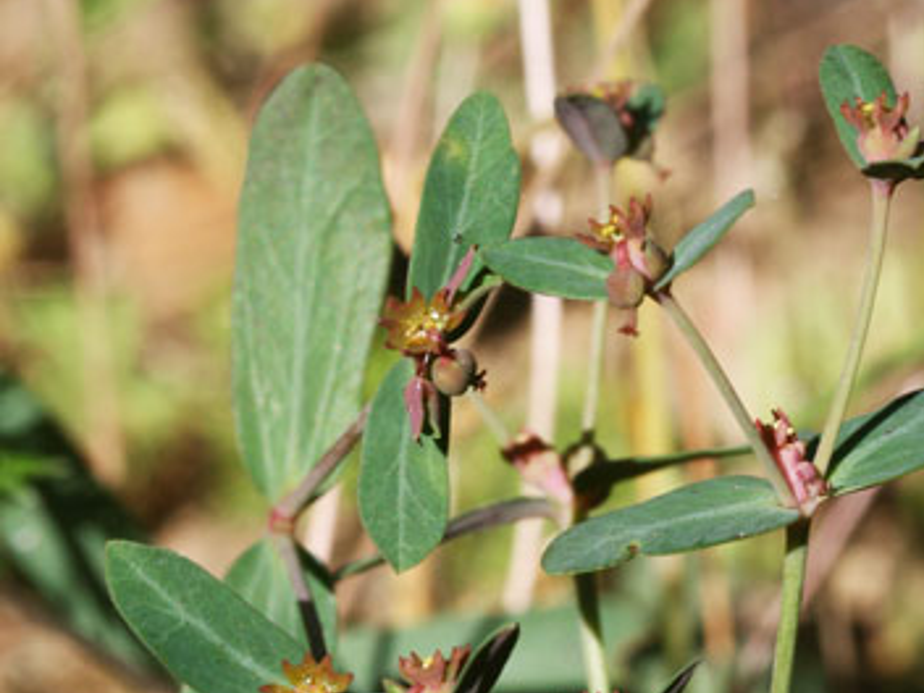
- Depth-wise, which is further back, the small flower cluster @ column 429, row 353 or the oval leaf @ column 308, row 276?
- Out of the small flower cluster @ column 429, row 353 and the oval leaf @ column 308, row 276, the one further from the camera is the oval leaf.
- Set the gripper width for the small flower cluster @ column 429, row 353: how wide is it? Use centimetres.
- The physical width of the small flower cluster @ column 429, row 353 comes out to 0.7 centimetres.
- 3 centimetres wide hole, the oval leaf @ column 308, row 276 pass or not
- yes
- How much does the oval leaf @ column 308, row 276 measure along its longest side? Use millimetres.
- Measured end to end, the oval leaf @ column 308, row 276 is approximately 46 millimetres.
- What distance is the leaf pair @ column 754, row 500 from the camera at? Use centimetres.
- From the viewpoint of this photo, the leaf pair @ column 754, row 500 is 22.9 centimetres away.
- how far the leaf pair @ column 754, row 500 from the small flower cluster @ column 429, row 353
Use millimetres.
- In the real scene, the leaf pair @ column 754, row 500 and the small flower cluster @ column 429, row 353 are separated by 32 millimetres, point to point.
